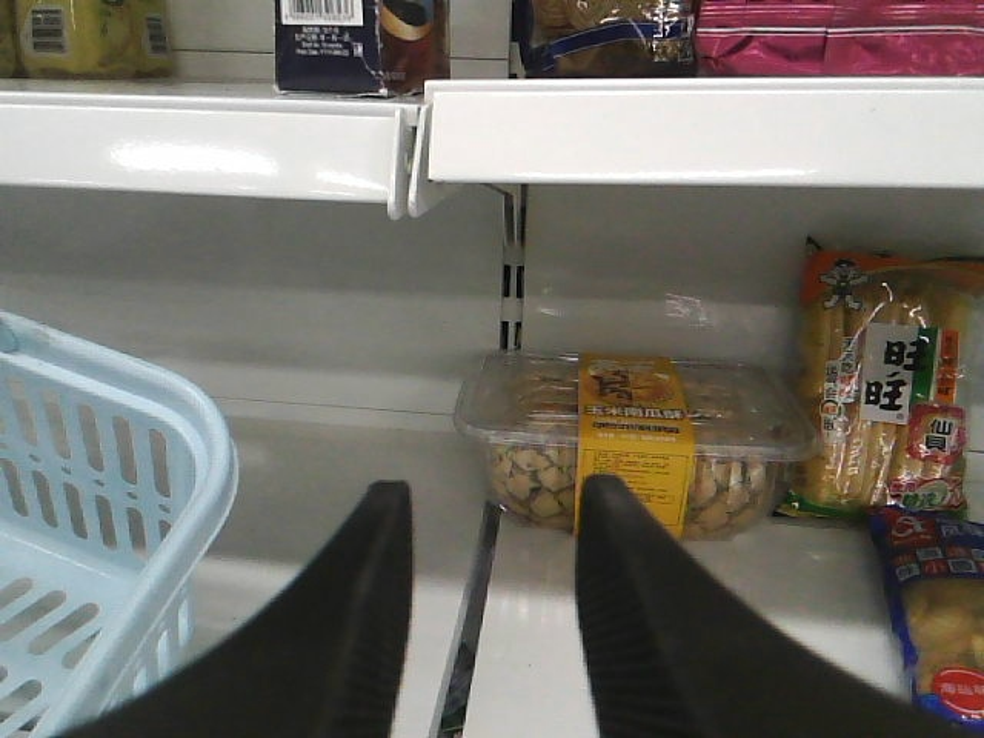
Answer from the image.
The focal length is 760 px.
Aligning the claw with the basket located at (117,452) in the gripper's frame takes 163 millimeters left and 93 millimeters down.
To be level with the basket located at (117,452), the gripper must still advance 198 millimeters.
